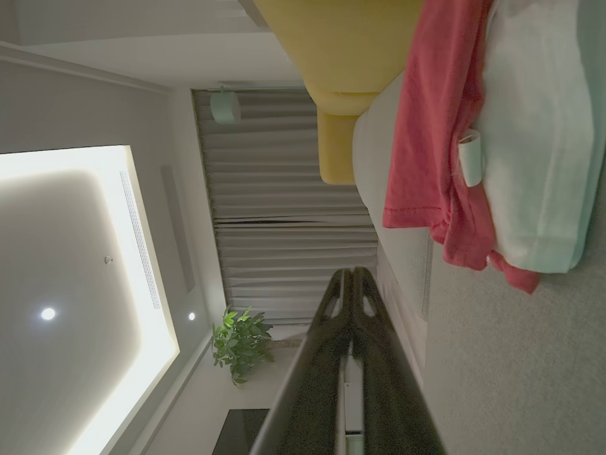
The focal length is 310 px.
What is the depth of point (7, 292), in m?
1.447
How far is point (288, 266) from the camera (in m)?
4.028
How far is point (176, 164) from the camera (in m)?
3.372
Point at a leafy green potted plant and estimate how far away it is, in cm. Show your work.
Pixel: (240, 338)
Endpoints: (214, 361), (265, 323)
Apparent size = sqrt((265 - 214)**2 + (361 - 323)**2) = 64 px
True size ~ 70.7 cm
Depth = focal length * true size / apparent size = 310 * 70.7 / 64 = 342.5 cm
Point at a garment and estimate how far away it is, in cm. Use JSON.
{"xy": [442, 103], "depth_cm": 17.0}
